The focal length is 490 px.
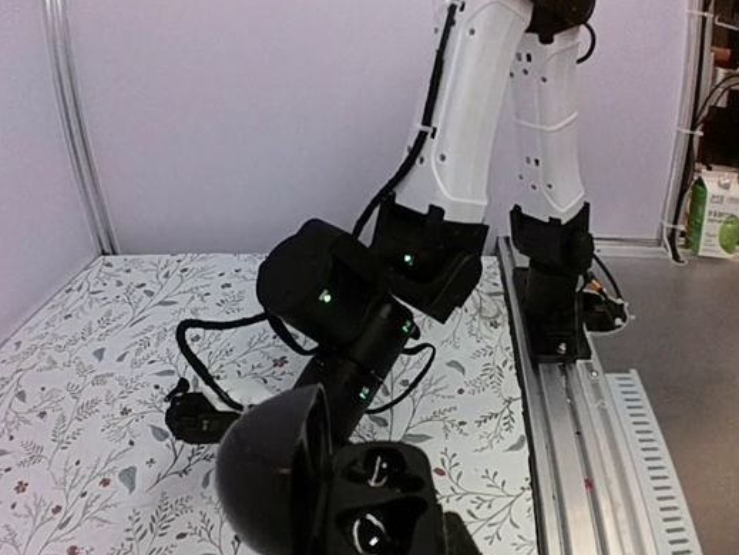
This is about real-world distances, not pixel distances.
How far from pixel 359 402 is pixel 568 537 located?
0.634ft

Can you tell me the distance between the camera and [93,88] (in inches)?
28.69

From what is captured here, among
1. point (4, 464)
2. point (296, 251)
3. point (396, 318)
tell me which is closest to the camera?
point (296, 251)

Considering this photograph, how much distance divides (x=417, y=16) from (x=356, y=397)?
53.8cm

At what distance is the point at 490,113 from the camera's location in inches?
12.90

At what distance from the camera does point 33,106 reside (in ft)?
2.154

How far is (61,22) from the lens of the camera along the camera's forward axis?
0.660 metres

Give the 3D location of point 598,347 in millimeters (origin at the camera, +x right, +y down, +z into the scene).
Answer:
(260, 79, 505)

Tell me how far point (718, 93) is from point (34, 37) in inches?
43.48

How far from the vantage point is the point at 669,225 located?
68.8cm

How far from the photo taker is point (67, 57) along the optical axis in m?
0.694

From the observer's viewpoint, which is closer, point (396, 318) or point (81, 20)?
point (396, 318)

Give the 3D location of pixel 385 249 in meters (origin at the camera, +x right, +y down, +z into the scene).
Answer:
(0.012, -0.021, 0.359)

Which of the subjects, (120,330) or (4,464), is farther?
(120,330)

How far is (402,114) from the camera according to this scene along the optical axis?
690mm

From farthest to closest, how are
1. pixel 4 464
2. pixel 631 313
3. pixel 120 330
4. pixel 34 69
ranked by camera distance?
pixel 34 69
pixel 120 330
pixel 631 313
pixel 4 464

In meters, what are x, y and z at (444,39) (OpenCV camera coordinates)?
(0.054, -0.172, 0.319)

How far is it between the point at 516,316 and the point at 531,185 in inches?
7.20

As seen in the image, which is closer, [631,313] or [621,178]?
[631,313]

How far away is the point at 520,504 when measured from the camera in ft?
1.131

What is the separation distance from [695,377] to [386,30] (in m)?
0.600

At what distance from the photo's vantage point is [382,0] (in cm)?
61.2
